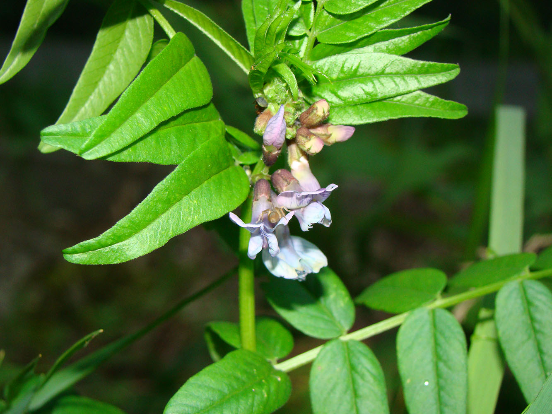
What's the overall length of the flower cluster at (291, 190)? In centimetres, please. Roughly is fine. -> 3 centimetres
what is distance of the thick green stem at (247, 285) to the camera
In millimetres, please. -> 120 millimetres
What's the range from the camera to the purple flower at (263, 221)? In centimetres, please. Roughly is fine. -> 11 centimetres
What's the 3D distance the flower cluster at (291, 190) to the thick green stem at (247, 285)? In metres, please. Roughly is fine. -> 0.02 metres
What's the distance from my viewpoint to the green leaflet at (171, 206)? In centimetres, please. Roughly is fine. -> 10 centimetres
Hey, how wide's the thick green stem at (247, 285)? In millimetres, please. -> 2 millimetres
